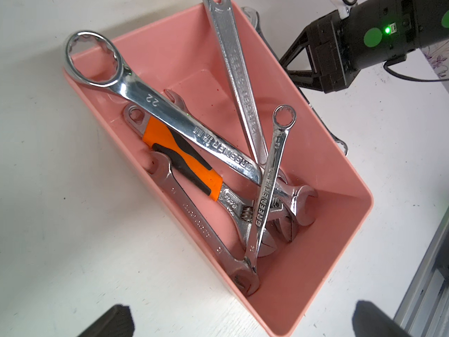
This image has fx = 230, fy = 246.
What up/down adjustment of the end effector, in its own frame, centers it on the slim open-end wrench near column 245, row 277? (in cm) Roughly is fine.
10 cm down

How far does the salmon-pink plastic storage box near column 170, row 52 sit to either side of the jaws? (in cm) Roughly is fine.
7 cm left

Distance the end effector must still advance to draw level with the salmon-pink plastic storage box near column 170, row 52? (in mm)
189 mm

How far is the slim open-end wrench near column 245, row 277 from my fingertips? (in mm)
149 mm

